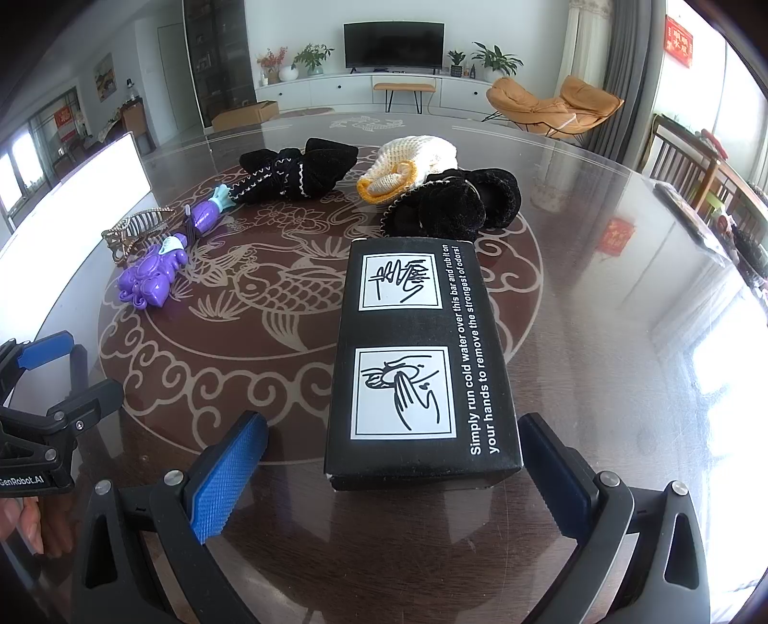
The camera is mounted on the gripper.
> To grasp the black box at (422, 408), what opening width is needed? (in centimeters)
5.8
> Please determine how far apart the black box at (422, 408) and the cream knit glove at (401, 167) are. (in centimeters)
15.0
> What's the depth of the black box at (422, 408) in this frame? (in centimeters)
8.7
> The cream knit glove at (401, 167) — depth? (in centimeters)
16.8
